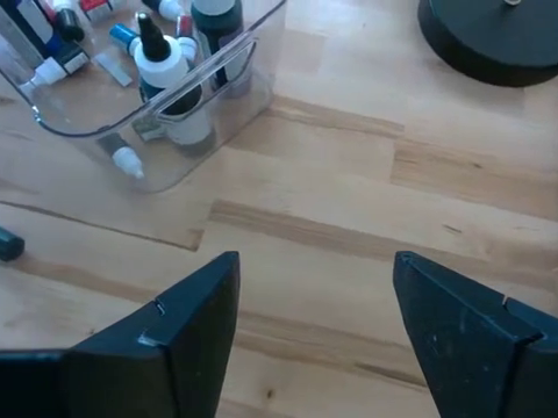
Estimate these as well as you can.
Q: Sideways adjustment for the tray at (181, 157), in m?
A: 0.097 m to the left
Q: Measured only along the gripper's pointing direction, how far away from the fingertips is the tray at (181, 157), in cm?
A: about 19.7 cm
